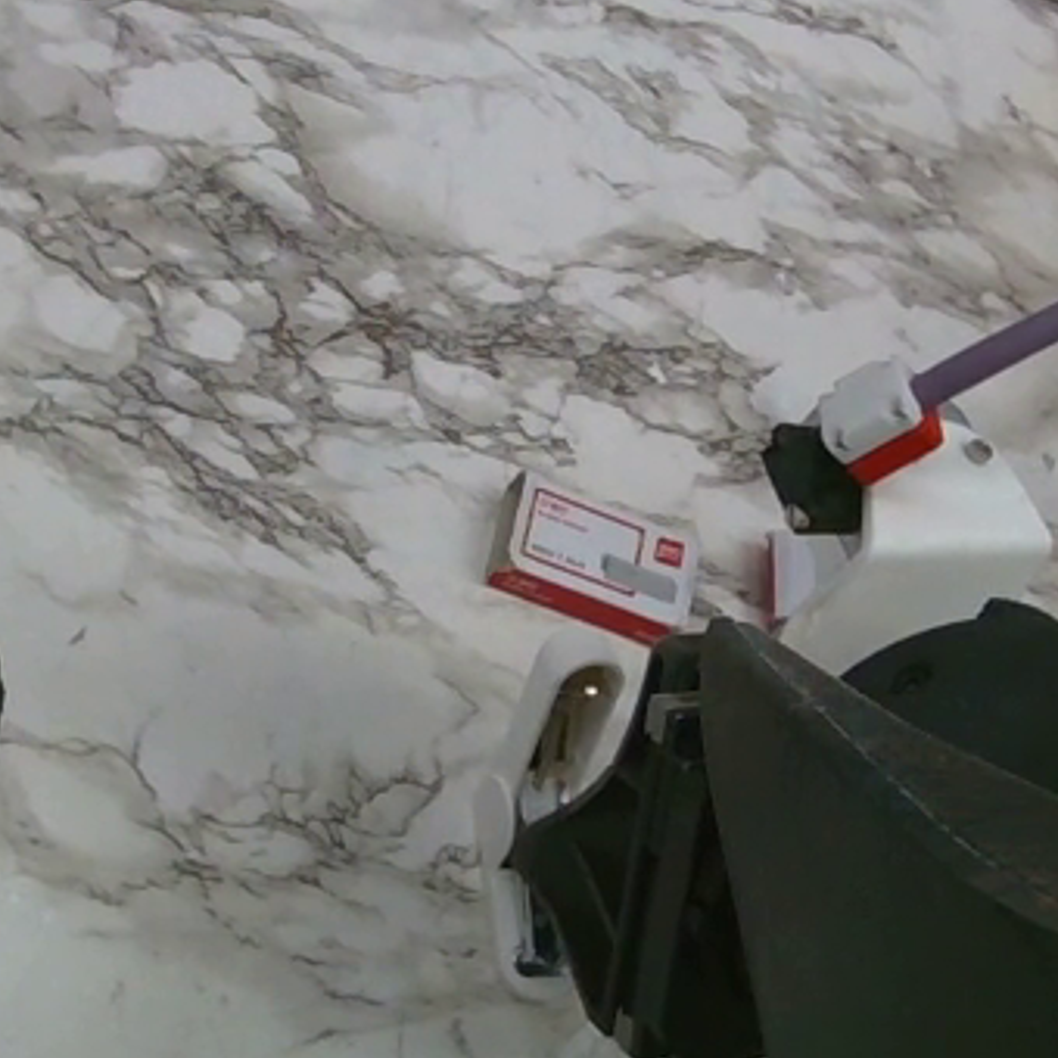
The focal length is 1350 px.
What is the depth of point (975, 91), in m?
0.656
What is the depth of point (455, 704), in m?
0.435
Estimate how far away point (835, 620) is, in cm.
28.2
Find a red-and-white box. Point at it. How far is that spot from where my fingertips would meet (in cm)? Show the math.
Where the fingertips would meet: pixel (343, 655), depth ≈ 14.9 cm
Red-and-white box: pixel (595, 561), depth ≈ 45.5 cm
Ahead = object depth − fingertip depth = 45.5 − 14.9 = 30.6 cm
Right of the fingertips ≈ 7.0 cm
Down from the fingertips ≈ 0.7 cm
Distance = √(ahead² + right² + down²) = √(30.6² + 7.0² + 0.7²) = 31.4 cm
